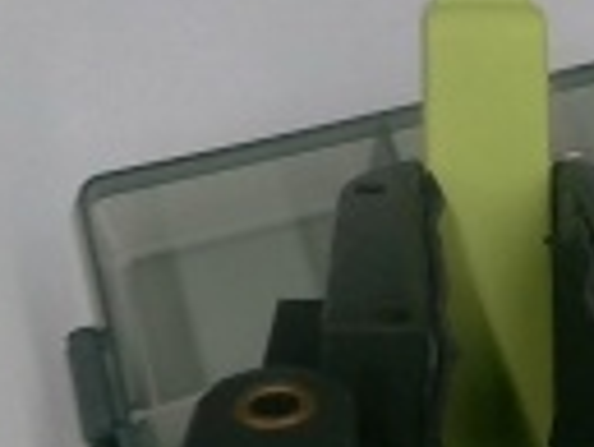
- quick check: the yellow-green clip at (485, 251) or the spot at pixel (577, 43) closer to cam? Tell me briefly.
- the yellow-green clip at (485, 251)
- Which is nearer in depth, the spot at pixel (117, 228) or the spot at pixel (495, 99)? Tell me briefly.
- The spot at pixel (495, 99), it seems.
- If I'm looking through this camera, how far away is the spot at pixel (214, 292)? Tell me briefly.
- That's 0.239 m.
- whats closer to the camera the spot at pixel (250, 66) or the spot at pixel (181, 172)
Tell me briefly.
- The spot at pixel (181, 172) is in front.
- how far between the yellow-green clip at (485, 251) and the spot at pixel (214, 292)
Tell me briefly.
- Straight line: 0.153 m.
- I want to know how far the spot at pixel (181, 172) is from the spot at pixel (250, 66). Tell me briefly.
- That's roughly 0.063 m.
